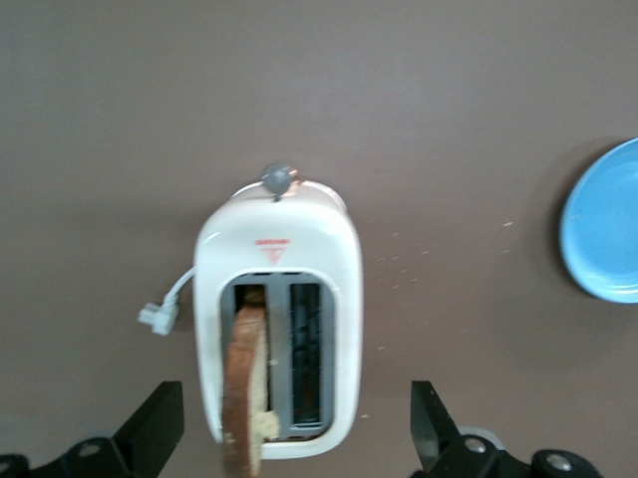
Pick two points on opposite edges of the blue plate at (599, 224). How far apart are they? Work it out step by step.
Real size: about 16.3 cm
Opposite edges: (599, 159), (599, 296)
Apparent size = 296 - 159 = 137 px
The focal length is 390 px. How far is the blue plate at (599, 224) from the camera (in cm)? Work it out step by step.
Distance = focal length * real size / apparent size = 390 * 16.3 / 137 = 46.4 cm
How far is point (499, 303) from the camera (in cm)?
47.8
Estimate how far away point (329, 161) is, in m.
0.425
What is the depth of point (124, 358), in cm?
46.8
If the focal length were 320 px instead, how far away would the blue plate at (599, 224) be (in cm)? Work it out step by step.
Distance = focal length * real size / apparent size = 320 * 16.3 / 137 = 38.1 cm
